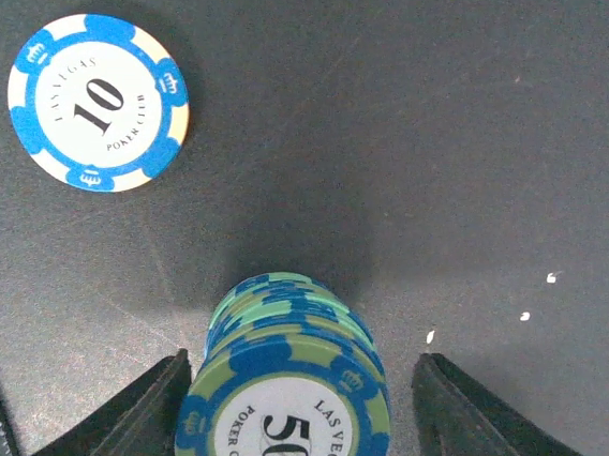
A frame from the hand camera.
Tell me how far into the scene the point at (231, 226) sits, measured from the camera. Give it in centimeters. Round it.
About 11cm from the camera.
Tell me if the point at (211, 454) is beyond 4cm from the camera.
yes
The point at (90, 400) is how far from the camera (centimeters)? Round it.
I'd say 11cm.
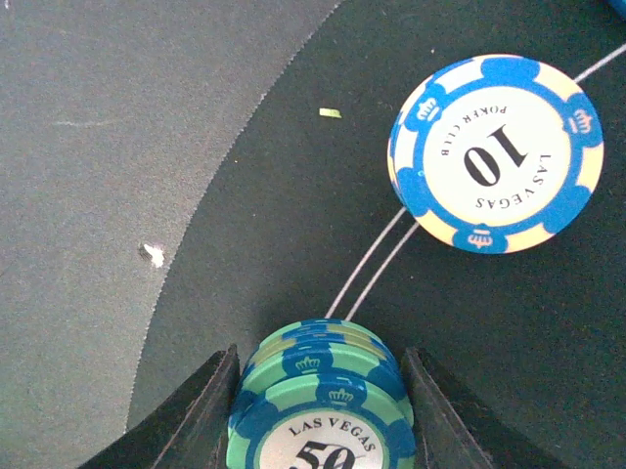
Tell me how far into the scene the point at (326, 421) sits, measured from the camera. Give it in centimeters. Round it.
About 8cm from the camera.
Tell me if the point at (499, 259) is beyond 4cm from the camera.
yes
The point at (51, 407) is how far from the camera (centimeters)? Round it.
I'd say 13cm.
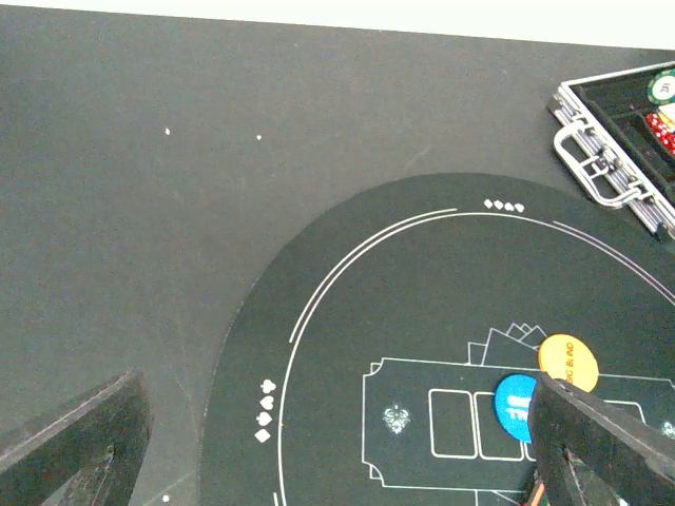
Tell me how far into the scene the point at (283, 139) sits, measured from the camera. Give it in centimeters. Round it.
About 41cm from the camera.
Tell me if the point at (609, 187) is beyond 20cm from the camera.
yes
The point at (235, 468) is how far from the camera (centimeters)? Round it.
I'd say 26cm.
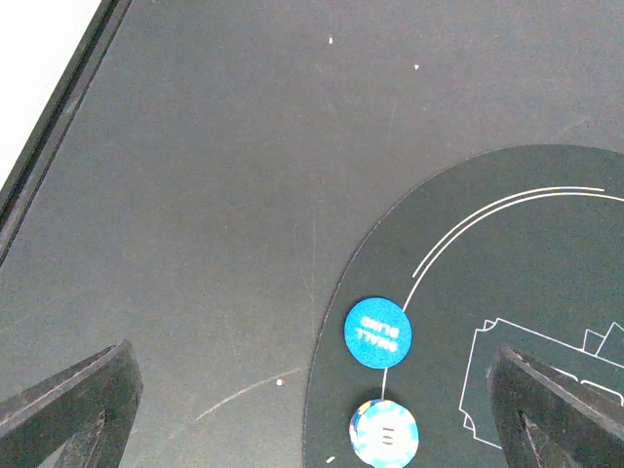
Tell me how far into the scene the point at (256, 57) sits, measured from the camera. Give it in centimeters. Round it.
About 34cm from the camera.
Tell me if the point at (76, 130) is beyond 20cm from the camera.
yes
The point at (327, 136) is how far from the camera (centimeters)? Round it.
I'd say 32cm.
